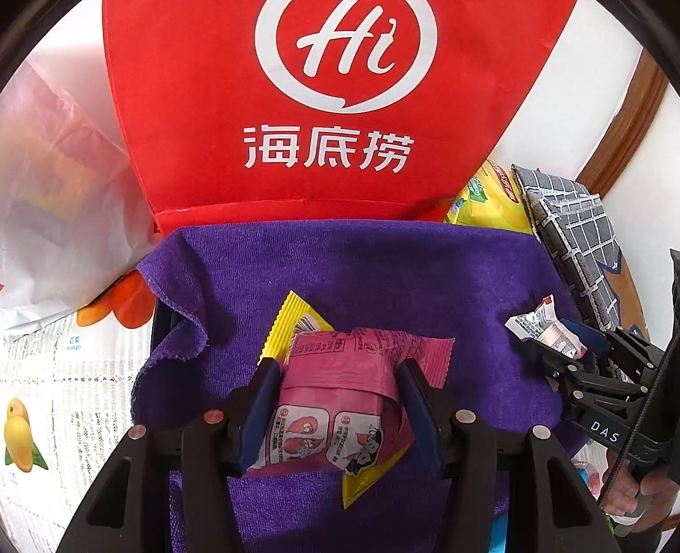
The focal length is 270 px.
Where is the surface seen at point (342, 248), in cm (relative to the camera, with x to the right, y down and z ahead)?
(0.2, -1.9, 19.0)

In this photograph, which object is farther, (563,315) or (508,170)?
(508,170)

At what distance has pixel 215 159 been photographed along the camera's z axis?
0.417 ft

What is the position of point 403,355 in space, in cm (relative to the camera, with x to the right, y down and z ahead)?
(2.8, 3.5, 11.5)

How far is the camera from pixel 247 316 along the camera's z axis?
16.6 centimetres

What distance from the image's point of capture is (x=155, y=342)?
0.378 feet

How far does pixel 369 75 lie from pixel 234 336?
165mm

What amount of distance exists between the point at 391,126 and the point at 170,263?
0.488 feet

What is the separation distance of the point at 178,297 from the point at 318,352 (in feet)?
0.299

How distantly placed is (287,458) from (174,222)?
0.153 metres

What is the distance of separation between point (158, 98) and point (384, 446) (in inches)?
7.19

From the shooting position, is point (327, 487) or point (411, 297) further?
point (411, 297)

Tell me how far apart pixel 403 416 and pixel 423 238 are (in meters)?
0.137

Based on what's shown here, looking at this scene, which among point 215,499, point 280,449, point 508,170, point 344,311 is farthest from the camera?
point 508,170

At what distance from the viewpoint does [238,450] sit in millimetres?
60

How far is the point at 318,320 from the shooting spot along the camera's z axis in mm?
146

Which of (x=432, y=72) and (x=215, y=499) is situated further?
(x=432, y=72)

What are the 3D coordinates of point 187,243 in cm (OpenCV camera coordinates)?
(-9.8, -2.2, 15.4)

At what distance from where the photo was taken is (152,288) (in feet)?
0.418

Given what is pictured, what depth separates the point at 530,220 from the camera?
0.852 feet

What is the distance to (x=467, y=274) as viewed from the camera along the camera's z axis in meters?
0.218

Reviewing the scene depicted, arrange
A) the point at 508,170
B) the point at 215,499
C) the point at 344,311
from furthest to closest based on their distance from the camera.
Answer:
the point at 508,170
the point at 344,311
the point at 215,499

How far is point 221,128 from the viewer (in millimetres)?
114
